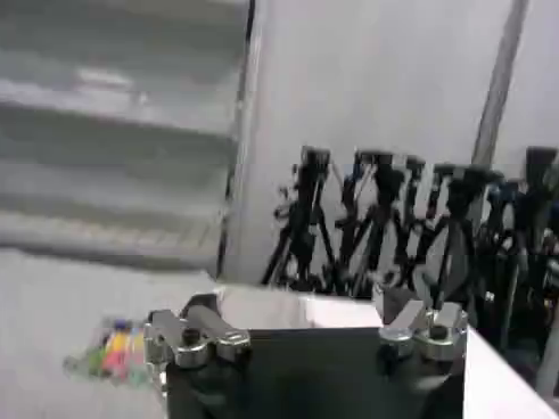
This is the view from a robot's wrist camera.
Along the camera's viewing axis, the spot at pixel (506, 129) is one hundred seventy centimetres out.
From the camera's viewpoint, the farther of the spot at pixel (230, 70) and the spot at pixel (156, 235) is the spot at pixel (230, 70).
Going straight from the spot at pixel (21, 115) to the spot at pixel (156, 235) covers seventy centimetres.
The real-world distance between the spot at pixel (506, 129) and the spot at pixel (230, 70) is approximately one hundred twenty-seven centimetres.
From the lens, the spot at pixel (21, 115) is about one hundred thirty-seven centimetres away.
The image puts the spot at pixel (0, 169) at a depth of one hundred thirty-nine centimetres.
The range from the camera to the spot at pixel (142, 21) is one hundred thirty-five centimetres.
